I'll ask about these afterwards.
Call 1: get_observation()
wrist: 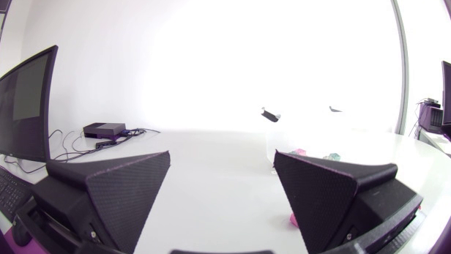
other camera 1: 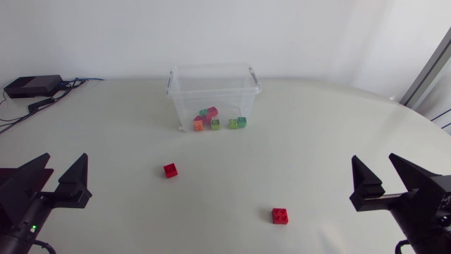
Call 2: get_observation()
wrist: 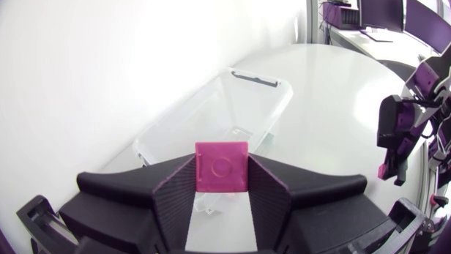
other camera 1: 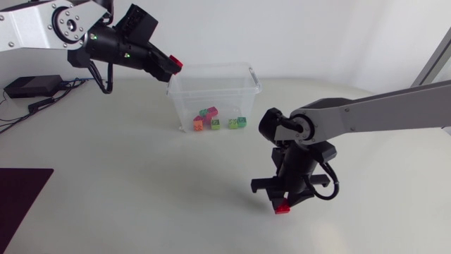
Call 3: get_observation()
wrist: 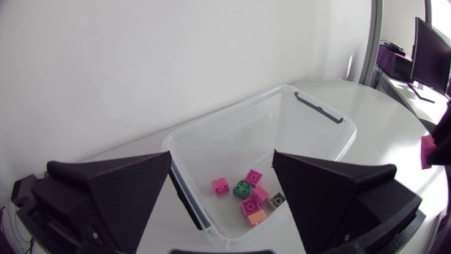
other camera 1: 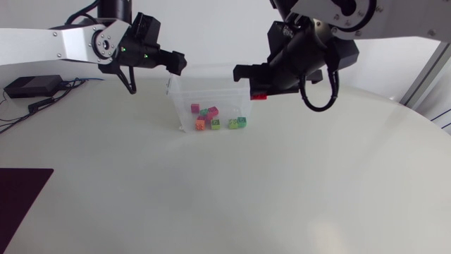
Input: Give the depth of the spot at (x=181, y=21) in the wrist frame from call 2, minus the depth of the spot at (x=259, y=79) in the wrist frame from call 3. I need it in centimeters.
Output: -14.7 cm
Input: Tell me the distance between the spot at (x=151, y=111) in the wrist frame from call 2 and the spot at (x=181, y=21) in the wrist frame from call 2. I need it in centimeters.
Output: 33.7 cm
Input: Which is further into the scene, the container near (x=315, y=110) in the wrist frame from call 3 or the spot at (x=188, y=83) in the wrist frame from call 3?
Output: The spot at (x=188, y=83) in the wrist frame from call 3
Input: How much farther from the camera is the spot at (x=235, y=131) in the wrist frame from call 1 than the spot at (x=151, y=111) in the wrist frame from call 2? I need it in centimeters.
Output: 27.2 cm
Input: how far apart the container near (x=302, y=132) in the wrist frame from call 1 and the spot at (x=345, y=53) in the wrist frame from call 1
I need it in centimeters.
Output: 74.0 cm
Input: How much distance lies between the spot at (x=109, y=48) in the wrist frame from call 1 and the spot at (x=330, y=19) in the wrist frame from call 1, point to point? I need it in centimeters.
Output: 127.0 cm
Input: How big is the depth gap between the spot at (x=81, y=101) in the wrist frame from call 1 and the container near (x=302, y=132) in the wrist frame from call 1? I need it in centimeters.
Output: 38.6 cm
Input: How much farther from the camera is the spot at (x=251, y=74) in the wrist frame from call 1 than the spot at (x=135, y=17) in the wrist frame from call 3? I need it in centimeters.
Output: 44.7 cm
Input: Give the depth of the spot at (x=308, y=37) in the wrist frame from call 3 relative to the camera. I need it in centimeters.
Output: 59.8 cm
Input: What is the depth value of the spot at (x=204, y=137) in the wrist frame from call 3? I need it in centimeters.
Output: 27.4 cm
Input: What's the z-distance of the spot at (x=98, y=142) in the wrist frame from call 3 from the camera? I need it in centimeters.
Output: 44.0 cm
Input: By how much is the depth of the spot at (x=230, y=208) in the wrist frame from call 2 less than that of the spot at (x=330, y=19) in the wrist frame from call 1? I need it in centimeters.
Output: 31.6 cm
